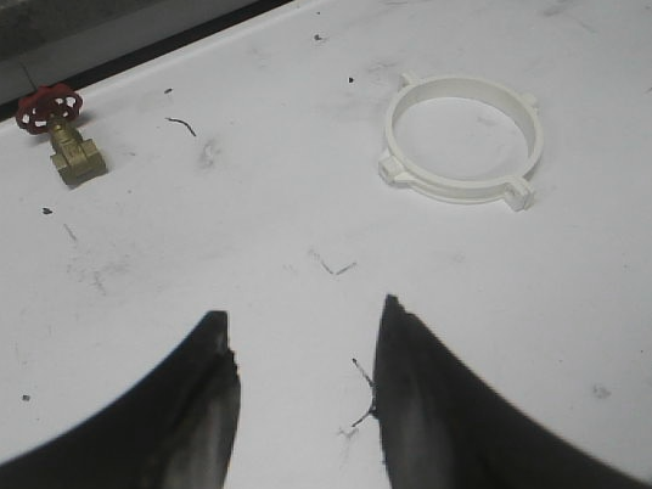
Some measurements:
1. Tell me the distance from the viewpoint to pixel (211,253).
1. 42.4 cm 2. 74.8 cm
1
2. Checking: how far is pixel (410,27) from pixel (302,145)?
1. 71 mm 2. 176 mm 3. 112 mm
2
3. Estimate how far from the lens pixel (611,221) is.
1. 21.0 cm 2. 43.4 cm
2
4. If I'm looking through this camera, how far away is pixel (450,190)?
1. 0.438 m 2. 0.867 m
1
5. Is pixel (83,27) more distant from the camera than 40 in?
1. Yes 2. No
2
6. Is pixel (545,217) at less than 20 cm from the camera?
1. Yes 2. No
2
